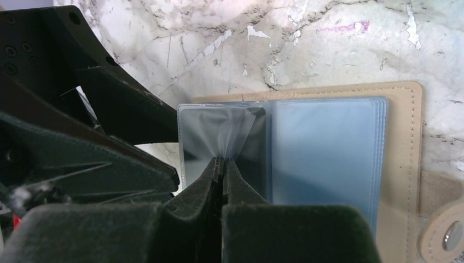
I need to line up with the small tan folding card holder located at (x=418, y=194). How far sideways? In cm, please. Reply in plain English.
Measured sideways from the fingers, the position of the small tan folding card holder located at (x=418, y=194) is 9.2 centimeters to the right.
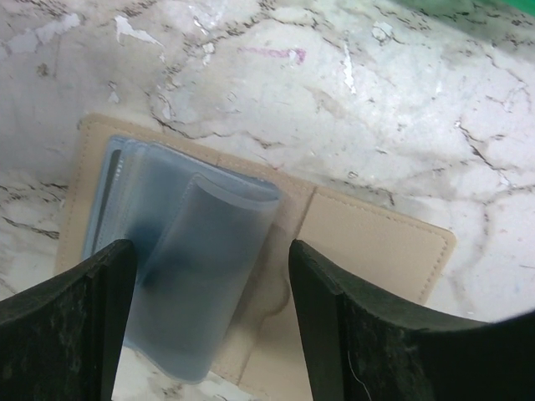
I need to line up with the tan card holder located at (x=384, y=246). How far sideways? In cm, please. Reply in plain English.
Measured sideways from the fingers, the position of the tan card holder located at (x=384, y=246) is 7.7 centimeters to the right.
